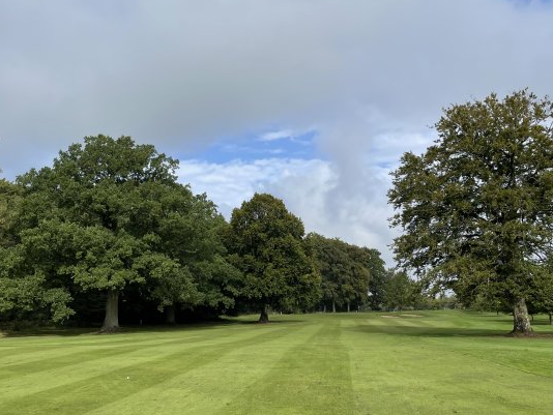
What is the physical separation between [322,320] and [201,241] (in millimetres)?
26243

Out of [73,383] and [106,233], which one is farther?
[106,233]

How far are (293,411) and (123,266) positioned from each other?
33990mm

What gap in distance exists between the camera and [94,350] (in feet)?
73.0

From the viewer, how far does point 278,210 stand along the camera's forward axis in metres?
67.0

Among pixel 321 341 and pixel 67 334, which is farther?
pixel 67 334

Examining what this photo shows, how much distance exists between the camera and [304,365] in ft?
54.4

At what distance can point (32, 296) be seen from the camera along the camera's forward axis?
40517 mm

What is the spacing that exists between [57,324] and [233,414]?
54.9 metres

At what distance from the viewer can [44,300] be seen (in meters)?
40.3

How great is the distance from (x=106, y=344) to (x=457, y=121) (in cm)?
2575

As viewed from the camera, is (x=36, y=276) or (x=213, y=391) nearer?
(x=213, y=391)

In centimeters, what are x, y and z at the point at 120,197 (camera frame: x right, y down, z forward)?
(-1295, -85, 4301)

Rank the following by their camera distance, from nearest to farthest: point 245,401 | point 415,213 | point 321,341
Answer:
point 245,401 → point 321,341 → point 415,213

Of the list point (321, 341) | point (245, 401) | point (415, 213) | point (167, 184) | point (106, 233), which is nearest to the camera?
point (245, 401)

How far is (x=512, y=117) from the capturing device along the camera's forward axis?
3272cm

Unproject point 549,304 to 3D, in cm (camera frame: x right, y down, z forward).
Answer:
(1733, 619, 3135)

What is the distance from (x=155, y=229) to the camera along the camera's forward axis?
148ft

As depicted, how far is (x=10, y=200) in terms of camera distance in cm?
5341

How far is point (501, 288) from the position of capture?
2991 cm

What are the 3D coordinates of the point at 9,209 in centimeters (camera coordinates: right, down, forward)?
(-2524, 21, 4949)

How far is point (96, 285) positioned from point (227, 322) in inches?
1225

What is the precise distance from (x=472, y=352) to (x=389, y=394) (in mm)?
11467
